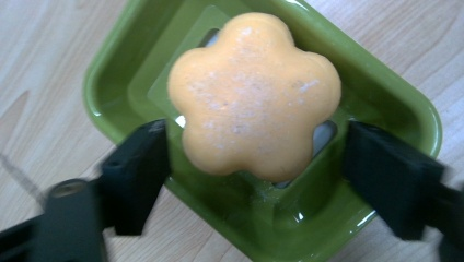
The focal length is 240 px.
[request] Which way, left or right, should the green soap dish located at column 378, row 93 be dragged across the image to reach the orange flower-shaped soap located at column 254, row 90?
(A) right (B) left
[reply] B
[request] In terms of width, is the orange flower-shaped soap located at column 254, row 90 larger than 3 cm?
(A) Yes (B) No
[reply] A
